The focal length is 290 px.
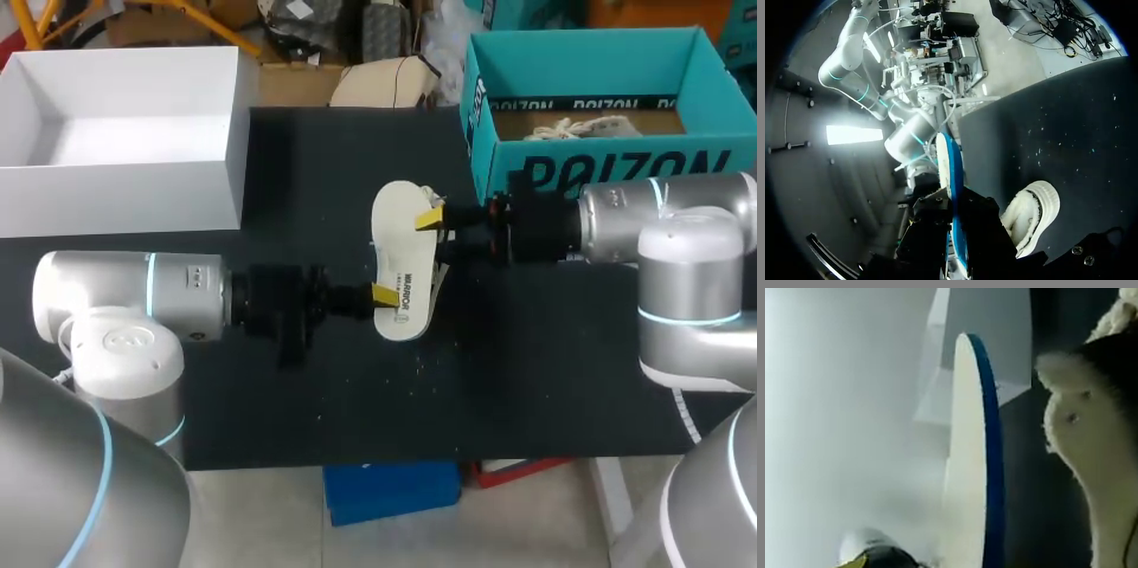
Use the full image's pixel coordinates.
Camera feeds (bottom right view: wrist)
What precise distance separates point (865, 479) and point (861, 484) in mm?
36

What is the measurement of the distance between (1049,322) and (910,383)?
4.078 ft

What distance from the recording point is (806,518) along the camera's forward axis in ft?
4.291

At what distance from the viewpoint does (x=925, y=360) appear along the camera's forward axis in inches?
30.77

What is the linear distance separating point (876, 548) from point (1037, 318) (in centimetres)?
40.7

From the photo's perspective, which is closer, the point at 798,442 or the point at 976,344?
the point at 976,344

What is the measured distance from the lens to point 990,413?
90 millimetres

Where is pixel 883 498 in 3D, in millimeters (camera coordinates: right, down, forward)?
(-358, 365, 1435)

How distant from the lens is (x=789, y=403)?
139.0cm

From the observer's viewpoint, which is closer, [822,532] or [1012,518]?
[1012,518]

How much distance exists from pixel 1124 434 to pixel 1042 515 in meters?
0.259

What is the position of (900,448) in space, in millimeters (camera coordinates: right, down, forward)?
(-269, 106, 1499)

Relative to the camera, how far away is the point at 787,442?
1.352m

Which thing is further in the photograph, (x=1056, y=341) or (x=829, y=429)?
(x=829, y=429)

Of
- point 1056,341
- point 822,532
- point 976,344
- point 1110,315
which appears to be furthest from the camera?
point 822,532

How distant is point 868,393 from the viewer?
1.497 m

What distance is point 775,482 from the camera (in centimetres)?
130.1

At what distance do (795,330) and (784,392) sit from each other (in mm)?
400

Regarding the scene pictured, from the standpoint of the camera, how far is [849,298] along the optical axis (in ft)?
5.143

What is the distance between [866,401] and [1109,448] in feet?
4.751

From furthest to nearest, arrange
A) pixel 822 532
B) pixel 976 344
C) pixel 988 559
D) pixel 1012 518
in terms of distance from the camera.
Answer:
pixel 822 532, pixel 1012 518, pixel 976 344, pixel 988 559

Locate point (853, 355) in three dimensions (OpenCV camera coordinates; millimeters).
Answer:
(-544, -422, 1513)

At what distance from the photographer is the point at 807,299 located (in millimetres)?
1516
